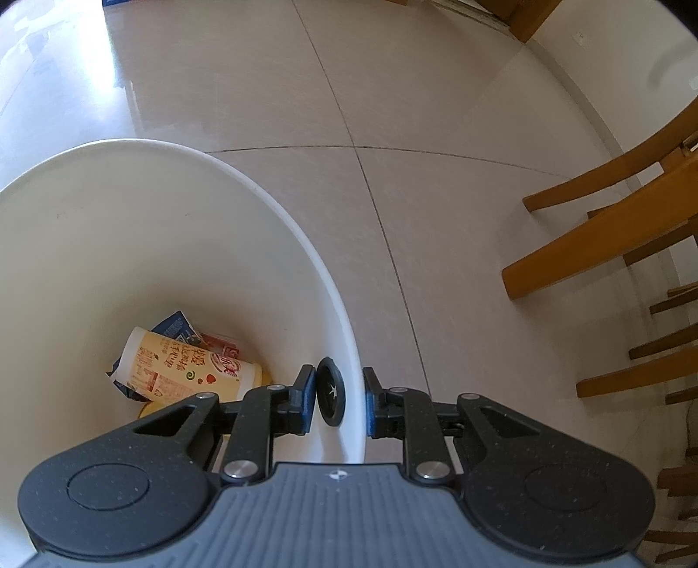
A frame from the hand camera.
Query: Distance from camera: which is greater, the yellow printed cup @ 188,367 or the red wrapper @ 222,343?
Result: red wrapper
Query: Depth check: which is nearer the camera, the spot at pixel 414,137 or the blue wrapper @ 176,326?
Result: blue wrapper @ 176,326
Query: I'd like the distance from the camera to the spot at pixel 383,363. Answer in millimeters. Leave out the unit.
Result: 397
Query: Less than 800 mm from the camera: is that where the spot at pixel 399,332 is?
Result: yes
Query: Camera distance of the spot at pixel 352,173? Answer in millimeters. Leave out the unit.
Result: 476
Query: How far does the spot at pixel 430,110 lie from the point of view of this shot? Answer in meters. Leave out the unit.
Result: 0.599
